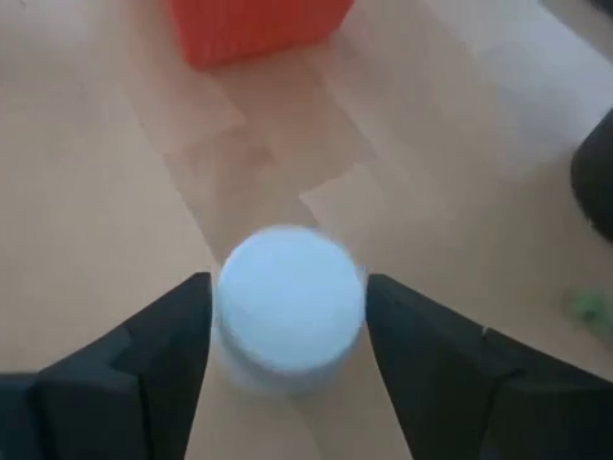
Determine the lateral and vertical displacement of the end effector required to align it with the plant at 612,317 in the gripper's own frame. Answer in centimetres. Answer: 13.6 right and 3.6 down
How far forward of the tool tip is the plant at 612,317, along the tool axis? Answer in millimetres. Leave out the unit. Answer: 47
